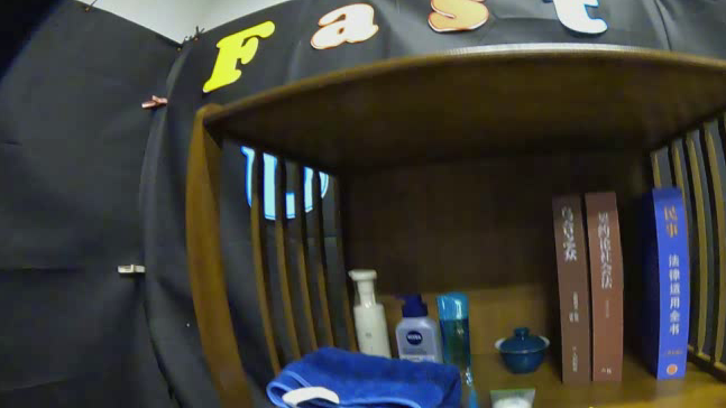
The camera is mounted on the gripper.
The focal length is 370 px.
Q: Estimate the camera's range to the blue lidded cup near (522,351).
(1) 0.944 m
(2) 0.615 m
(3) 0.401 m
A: 3
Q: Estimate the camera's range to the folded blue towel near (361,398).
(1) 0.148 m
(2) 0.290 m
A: 2
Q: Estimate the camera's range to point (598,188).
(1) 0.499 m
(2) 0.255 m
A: 1
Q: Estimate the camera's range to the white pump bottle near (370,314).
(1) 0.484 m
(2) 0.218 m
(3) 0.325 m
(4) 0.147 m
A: 1
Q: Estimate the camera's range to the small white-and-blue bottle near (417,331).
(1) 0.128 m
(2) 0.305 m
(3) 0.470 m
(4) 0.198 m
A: 3
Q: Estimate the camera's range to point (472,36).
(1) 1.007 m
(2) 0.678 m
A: 1
